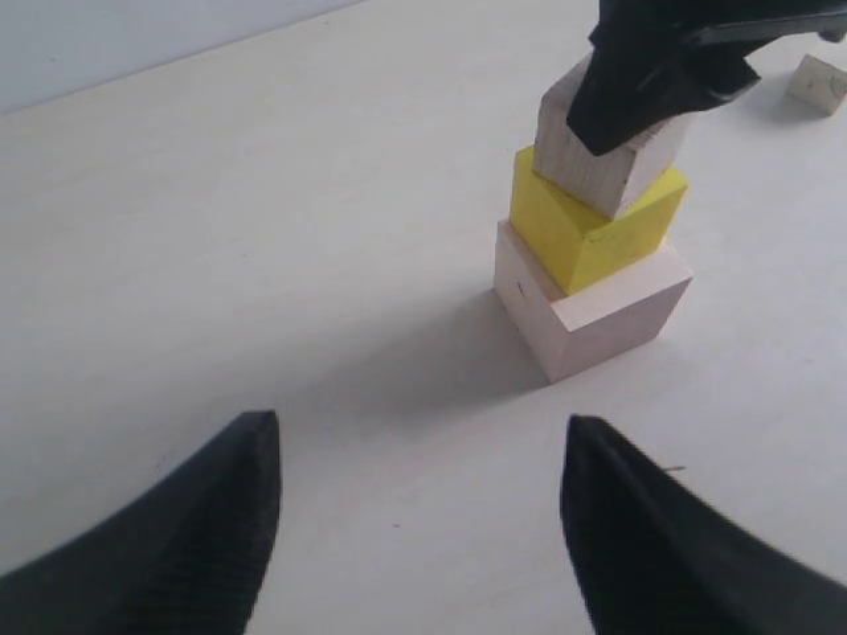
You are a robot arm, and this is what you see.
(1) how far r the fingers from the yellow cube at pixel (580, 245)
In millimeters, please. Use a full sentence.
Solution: The distance from the fingertips to the yellow cube at pixel (580, 245) is 212 mm.
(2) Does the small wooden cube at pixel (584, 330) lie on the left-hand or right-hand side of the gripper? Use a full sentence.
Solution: From the hand's current position, the small wooden cube at pixel (584, 330) is to the right.
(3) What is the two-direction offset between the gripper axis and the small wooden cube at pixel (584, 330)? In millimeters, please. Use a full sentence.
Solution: In the tool frame, pointing the fingers straight at the small wooden cube at pixel (584, 330) calls for a shift of 87 mm right and 73 mm down.
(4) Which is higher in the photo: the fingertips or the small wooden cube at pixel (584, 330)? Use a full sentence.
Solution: In the photo, the small wooden cube at pixel (584, 330) appears higher than the fingertips.
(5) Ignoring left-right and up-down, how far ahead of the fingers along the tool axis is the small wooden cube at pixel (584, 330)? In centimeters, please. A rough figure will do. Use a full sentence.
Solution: The forward offset of the small wooden cube at pixel (584, 330) from the gripper's fingertips along the tool axis is 22 cm.
